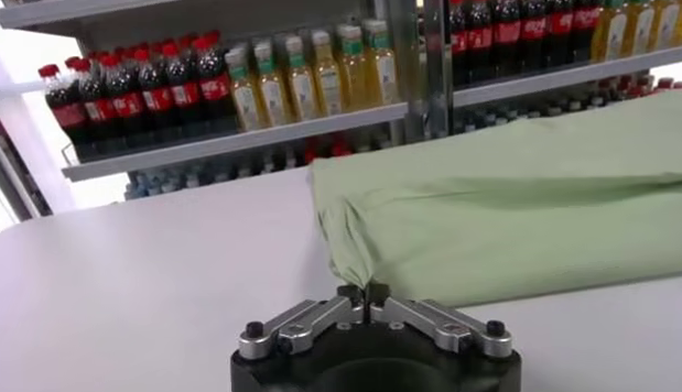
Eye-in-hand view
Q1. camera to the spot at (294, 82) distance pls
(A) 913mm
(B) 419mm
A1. A

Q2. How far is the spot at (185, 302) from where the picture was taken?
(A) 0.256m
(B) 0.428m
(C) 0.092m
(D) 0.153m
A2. A

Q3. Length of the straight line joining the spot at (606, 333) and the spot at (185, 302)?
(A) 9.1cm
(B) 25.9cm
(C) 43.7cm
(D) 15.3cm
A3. B

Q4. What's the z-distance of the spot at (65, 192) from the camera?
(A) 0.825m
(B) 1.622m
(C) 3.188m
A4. B

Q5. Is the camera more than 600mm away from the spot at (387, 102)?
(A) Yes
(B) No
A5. A

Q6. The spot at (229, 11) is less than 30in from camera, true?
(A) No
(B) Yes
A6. A

